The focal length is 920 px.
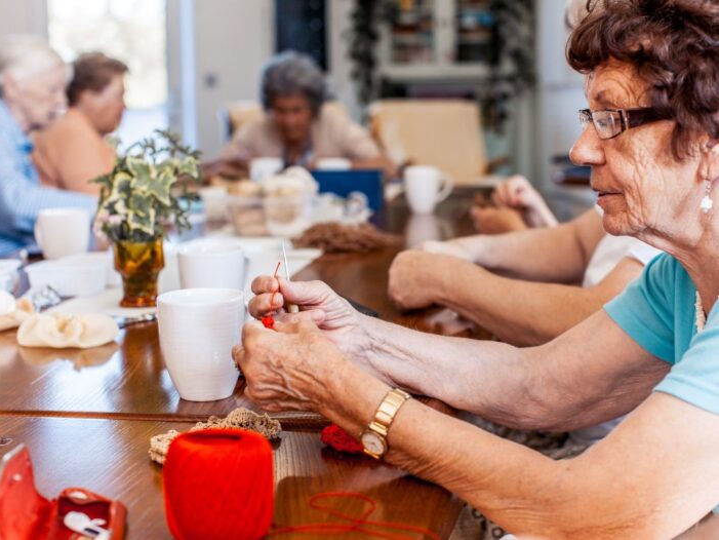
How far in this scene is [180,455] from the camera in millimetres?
719

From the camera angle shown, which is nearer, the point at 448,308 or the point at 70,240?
the point at 448,308

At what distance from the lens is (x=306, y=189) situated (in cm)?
237

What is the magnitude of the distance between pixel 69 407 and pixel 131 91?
5883 millimetres

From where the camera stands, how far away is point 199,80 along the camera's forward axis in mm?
6722

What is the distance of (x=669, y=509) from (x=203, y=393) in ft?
1.70

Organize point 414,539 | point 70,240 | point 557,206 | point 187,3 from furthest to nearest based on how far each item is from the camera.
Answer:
point 187,3
point 557,206
point 70,240
point 414,539

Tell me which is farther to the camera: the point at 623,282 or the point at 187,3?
the point at 187,3

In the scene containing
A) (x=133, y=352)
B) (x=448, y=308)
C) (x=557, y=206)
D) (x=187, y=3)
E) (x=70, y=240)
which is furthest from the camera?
(x=187, y=3)

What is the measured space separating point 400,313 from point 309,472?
676 millimetres

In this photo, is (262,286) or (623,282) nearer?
(262,286)

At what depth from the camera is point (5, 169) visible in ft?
8.70

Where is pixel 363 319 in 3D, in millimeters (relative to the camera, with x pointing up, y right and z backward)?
(-62, 5, -1147)

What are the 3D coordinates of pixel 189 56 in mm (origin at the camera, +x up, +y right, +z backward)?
(1546, -1237, -6695)

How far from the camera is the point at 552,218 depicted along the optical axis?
2420mm

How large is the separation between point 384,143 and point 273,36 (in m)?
2.32

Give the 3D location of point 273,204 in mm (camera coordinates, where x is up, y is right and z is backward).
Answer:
(161, -213, -2283)

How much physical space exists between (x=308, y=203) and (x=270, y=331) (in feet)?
4.56

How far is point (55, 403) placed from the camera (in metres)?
1.05

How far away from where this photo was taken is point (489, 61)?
271 inches

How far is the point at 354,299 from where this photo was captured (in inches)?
63.7

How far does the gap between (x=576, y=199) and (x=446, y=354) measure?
4302 millimetres

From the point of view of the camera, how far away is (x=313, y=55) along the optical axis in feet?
23.3
